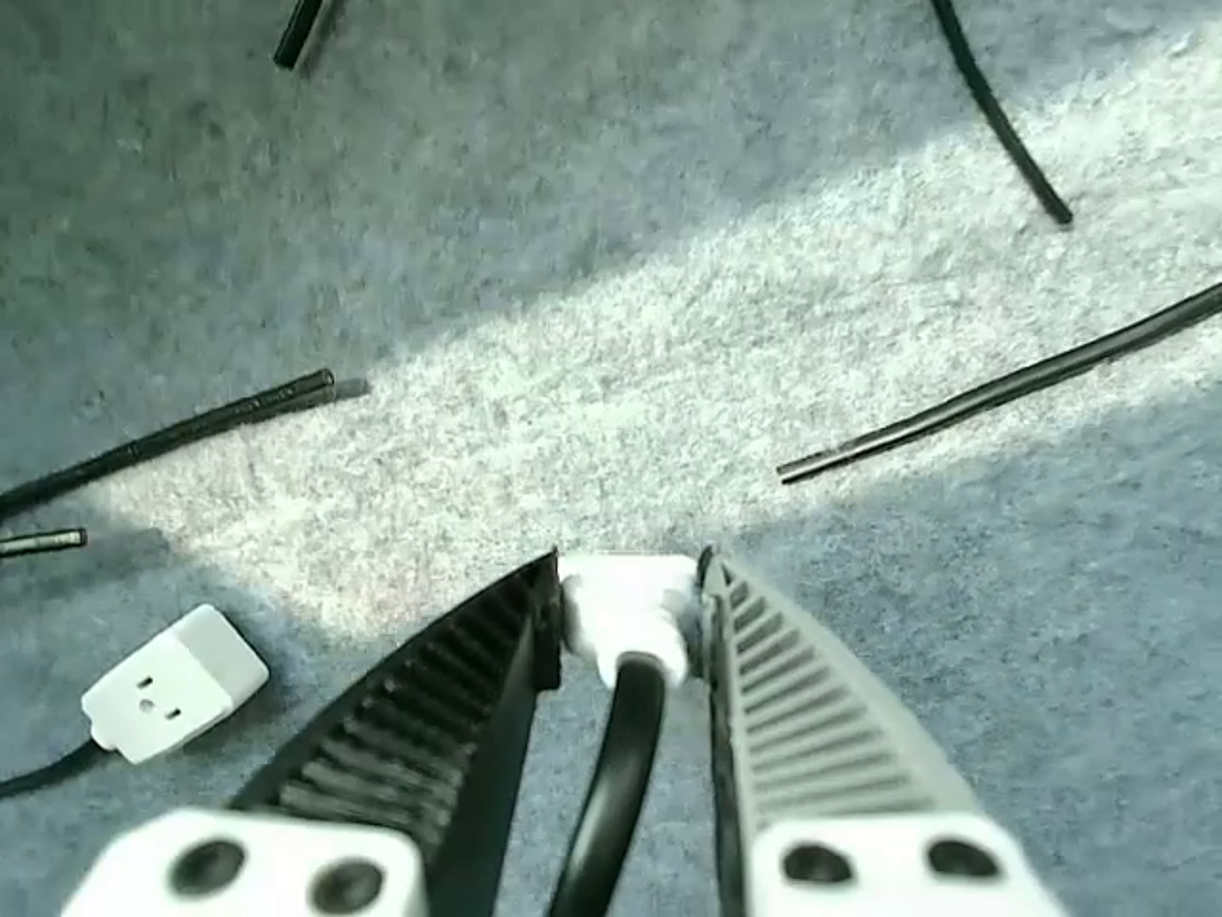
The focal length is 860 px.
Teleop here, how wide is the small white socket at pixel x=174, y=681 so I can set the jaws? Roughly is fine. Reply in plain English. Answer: The small white socket at pixel x=174, y=681 measures 3 cm across.
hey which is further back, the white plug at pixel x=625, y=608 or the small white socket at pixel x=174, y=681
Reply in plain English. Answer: Of the white plug at pixel x=625, y=608 and the small white socket at pixel x=174, y=681, the one farther from the camera is the small white socket.
